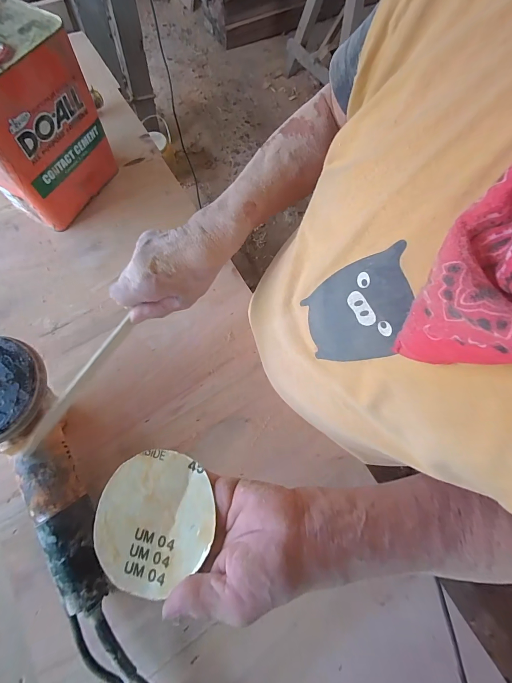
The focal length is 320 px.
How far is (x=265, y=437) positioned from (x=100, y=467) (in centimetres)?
21.2

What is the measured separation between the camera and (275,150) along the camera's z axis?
33.5cm

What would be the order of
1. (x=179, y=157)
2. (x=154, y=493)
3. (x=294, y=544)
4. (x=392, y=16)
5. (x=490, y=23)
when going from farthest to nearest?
1. (x=179, y=157)
2. (x=154, y=493)
3. (x=294, y=544)
4. (x=392, y=16)
5. (x=490, y=23)

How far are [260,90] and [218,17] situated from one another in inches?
17.22

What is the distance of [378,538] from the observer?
310mm

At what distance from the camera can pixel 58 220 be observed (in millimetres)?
455

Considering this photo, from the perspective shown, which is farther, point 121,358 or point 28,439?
point 121,358

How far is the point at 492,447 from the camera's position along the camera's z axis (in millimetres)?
200

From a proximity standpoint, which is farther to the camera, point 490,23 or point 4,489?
point 4,489

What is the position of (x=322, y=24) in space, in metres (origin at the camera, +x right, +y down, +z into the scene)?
(0.446, -2.126, 1.836)

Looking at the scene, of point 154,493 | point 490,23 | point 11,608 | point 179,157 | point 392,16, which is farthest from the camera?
point 179,157

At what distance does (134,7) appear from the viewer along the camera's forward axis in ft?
2.978

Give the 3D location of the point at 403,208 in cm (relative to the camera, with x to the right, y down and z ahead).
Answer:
(8.6, -8.2, 18.7)

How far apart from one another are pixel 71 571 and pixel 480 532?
1.242 ft

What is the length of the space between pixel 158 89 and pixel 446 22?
197.0 centimetres

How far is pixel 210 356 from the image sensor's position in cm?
46.8

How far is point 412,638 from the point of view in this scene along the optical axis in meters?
0.440

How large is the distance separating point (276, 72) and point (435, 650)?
2.255 metres

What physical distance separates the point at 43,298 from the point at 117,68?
4.133 ft

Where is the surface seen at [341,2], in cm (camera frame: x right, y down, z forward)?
(55.4, -220.1, 175.9)

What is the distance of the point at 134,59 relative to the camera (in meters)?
1.048

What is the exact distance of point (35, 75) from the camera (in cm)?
29.3

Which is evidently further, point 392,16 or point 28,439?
point 28,439
